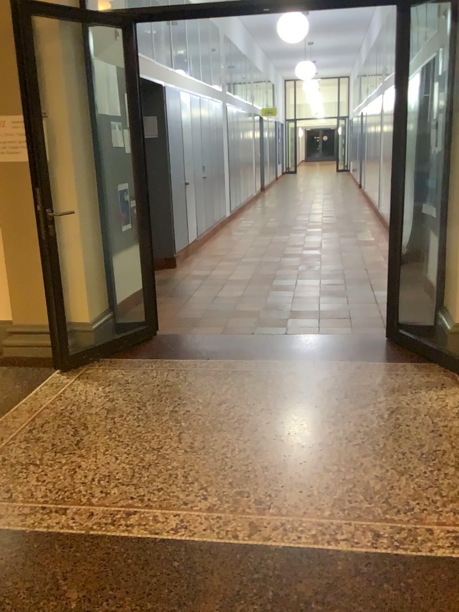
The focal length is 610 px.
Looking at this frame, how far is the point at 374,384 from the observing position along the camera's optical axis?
11.9 ft

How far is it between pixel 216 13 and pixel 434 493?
3.42 meters

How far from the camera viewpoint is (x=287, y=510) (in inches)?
96.7

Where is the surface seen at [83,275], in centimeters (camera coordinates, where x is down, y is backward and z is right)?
(-23, -445, -106)

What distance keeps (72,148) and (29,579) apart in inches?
113

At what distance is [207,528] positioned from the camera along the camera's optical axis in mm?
2370

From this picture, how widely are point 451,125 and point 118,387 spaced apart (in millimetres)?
2668

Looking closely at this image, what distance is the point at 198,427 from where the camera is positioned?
321cm

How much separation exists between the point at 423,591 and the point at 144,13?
153 inches

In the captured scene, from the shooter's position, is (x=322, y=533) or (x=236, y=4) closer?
(x=322, y=533)

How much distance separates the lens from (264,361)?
408cm

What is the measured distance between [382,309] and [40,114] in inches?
116

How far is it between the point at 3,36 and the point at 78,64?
1.66 feet

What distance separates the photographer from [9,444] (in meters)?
3.10

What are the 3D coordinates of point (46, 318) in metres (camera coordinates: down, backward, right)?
(0.08, -4.20, -1.26)

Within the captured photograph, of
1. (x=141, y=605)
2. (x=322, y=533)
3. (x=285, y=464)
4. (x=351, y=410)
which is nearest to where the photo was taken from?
(x=141, y=605)

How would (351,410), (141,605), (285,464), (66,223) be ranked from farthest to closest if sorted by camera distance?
(66,223) > (351,410) > (285,464) > (141,605)

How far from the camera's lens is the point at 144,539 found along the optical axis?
2316mm

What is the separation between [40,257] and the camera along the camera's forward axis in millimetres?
4166

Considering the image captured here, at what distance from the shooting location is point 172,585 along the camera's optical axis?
2.07 meters

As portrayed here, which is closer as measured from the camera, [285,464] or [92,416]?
[285,464]

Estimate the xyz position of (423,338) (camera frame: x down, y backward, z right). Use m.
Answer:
(0.22, -4.18, 1.33)
